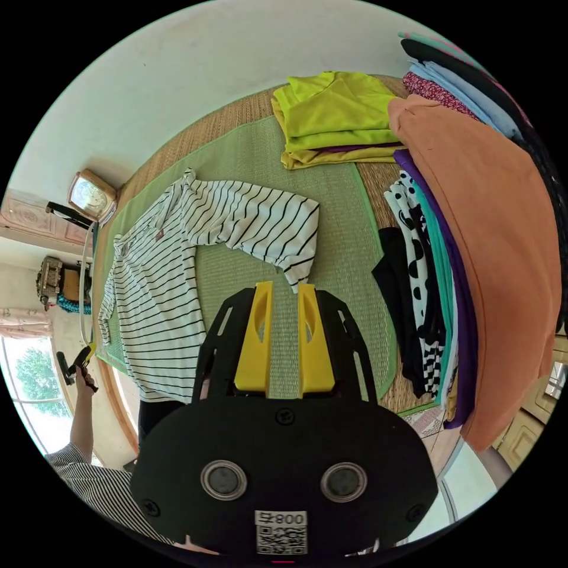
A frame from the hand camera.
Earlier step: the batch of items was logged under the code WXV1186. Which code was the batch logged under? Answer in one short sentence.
The batch was logged under the code WXV1186.
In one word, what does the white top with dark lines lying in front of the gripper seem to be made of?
Fabric
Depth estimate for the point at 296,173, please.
The depth of the point at 296,173 is 297 mm.
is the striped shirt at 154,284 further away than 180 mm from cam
Yes.
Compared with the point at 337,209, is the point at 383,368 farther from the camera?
No.
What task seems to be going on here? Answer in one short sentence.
Someone seems to be folding clothes using hand-held grippers.
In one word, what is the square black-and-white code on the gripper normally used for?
Scanning
